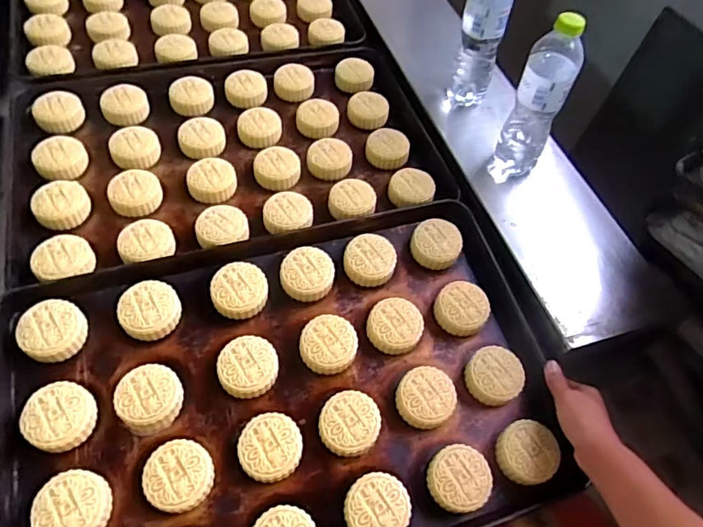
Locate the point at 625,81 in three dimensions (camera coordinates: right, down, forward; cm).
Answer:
(69.0, -45.8, 130.4)

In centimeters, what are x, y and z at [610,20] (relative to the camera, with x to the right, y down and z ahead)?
(66.4, -62.4, 133.4)

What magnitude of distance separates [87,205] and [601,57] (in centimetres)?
130.3

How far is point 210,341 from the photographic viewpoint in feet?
2.078

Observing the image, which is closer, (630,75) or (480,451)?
(480,451)

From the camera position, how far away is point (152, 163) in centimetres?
78.5

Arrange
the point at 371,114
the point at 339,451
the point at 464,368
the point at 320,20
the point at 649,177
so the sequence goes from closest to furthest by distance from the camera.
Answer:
the point at 339,451 → the point at 464,368 → the point at 371,114 → the point at 320,20 → the point at 649,177

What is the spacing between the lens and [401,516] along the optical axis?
1.744 feet

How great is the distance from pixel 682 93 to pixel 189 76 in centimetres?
101.7

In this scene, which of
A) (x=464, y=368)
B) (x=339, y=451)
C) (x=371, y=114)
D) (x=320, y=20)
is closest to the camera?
(x=339, y=451)

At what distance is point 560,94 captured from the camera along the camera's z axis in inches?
25.56

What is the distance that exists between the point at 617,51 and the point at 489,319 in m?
1.013

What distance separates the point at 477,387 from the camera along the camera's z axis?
0.615m

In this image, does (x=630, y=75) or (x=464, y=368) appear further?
(x=630, y=75)

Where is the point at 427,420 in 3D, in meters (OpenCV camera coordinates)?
(0.085, 0.175, 0.583)

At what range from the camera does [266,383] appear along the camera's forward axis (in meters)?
0.592

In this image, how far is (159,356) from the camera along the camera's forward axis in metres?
0.617

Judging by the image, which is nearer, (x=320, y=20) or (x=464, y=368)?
(x=464, y=368)

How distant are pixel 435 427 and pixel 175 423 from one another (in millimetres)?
291

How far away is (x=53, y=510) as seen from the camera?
0.505 meters

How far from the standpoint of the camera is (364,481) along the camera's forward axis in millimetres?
545

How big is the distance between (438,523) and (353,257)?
32.1 centimetres

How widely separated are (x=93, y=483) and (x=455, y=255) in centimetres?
47.9
